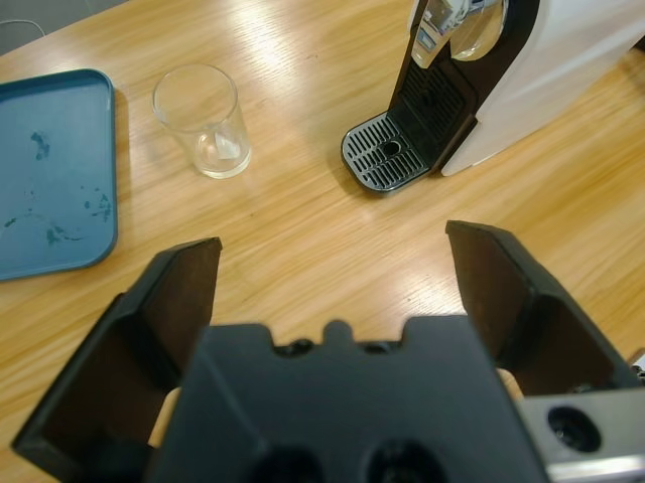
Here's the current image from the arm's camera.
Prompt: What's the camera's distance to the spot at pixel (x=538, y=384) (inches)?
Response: approximately 3.0 inches

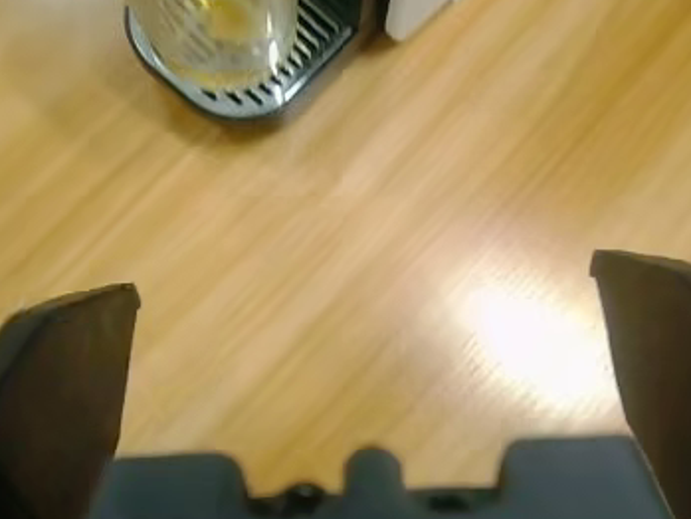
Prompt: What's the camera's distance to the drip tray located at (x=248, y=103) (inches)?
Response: approximately 10.3 inches

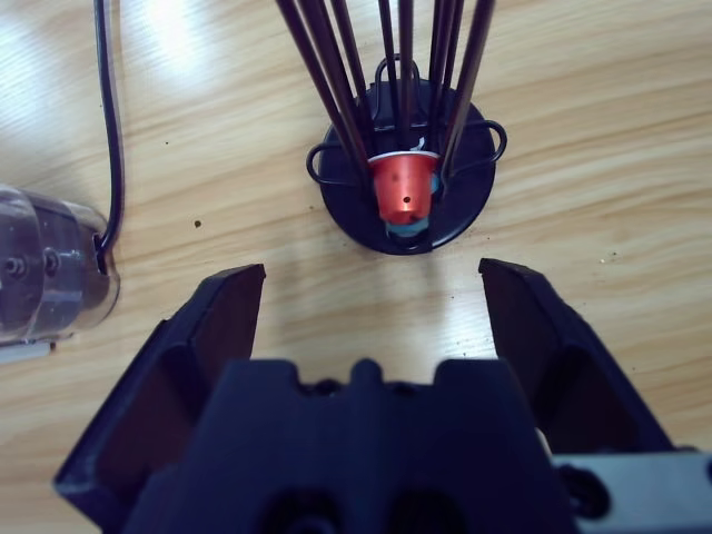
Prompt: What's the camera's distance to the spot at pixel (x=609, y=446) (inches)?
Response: approximately 2.4 inches

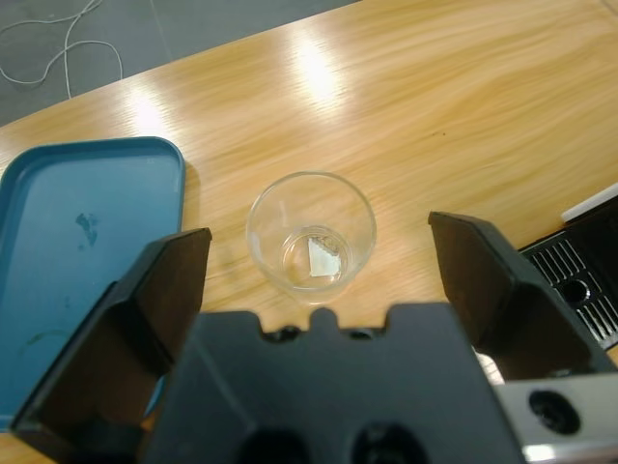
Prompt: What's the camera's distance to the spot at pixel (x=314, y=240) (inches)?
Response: approximately 9.5 inches

